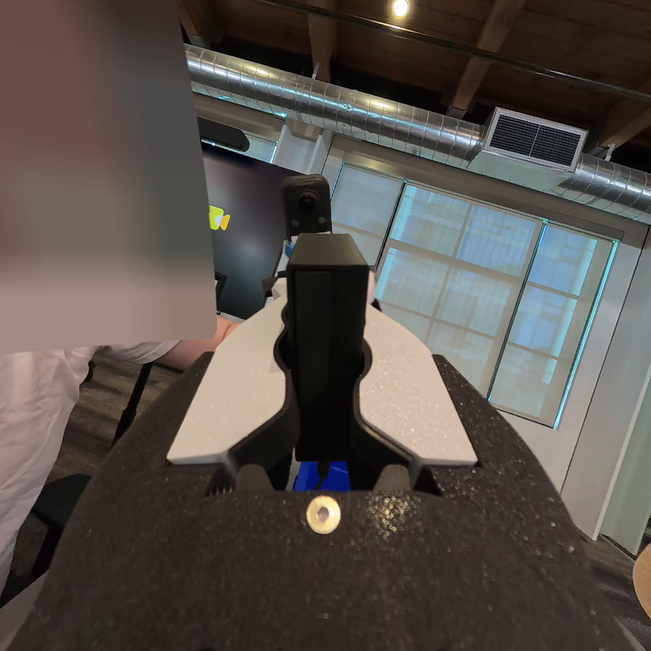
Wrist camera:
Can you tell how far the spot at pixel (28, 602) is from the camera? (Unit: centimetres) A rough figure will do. Its depth is about 23 centimetres.
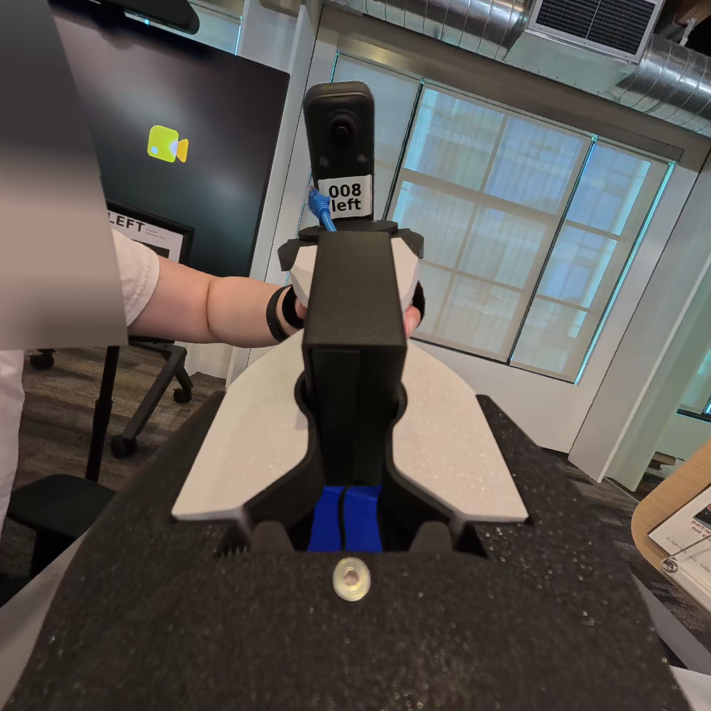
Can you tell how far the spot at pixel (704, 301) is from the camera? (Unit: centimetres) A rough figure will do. Its depth is about 265 centimetres.
